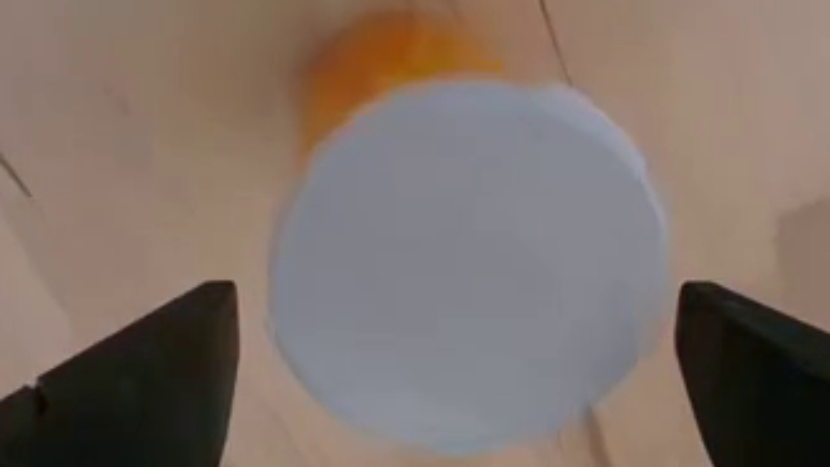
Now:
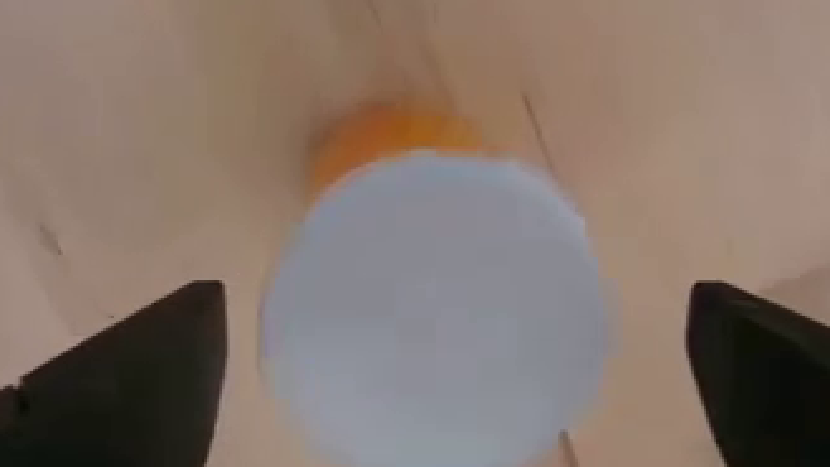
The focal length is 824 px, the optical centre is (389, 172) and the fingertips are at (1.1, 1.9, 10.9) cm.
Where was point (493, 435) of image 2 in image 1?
[516, 401]
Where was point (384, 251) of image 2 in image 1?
[407, 203]
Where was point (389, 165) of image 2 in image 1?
[413, 100]
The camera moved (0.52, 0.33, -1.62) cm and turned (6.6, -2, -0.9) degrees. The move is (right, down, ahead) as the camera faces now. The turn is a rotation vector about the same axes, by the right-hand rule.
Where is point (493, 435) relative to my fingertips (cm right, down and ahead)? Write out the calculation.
Same point in image 1: (516, 401)
Lens distortion: small
Without the rotation = (516, 401) rotated by (-6.6, 2, 0.9) degrees = (547, 511)
Disparity in y = 511 - 435 = 76 px
Pixels from centre = 511 - 172 = 339 px
Depth = (focal length · move down - pixels from centre · move ahead) / disparity = (824 · 0.33 - 339 · (-1.62)) / 76 = (271.92 - (-549.18)) / 76 = 821.1 / 76 = 10.8 cm
Right of the camera = (x - centre x) · depth / focal length = (493 - 389) · 10.8 / 824 = 1.4 cm
Down from the camera = (y - centre y) · depth / focal length = (435 - 172) · 10.8 / 824 = 3.4 cm
Offset = (right, down, depth) - fingertips = (1.4, 3.4, 10.8) - (1.1, 1.9, 10.9) = (0.3, 1.5, -0.1) cm
Would the fingertips close on that exact spot? maybe
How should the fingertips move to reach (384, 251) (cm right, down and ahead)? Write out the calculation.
Same point in image 1: (407, 203)
Lens distortion: small
Without the rotation = (407, 203) rotated by (-6.6, 2, 0.9) degrees = (435, 300)
Disparity in x = 435 - 384 = 51 px
Pixels from centre = 435 - 389 = 46 px
Depth = (focal length · move right - pixels from centre · move ahead) / disparity = (824 · 0.52 - 46 · (-1.62)) / 51 = (428.48 - (-74.52)) / 51 = 503 / 51 = 9.9 cm
Right of the camera = (x - centre x) · depth / focal length = (384 - 389) · 9.9 / 824 = -0.1 cm
Down from the camera = (y - centre y) · depth / focal length = (251 - 172) · 9.9 / 824 = 0.9 cm
Offset = (right, down, depth) - fingertips = (-0.1, 0.9, 9.9) - (1.1, 1.9, 10.9) = (-1.2, -1.0, -1.0) cm
Would the fingertips close on that exact spot? maybe
